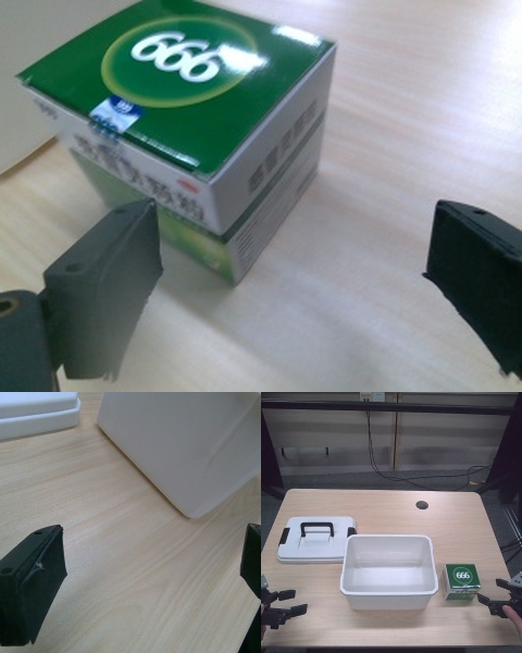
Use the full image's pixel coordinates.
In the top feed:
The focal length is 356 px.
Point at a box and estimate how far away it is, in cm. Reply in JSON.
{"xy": [189, 123], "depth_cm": 10.5}
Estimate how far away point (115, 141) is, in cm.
10.8
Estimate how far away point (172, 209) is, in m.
0.124
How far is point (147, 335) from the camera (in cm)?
14.2
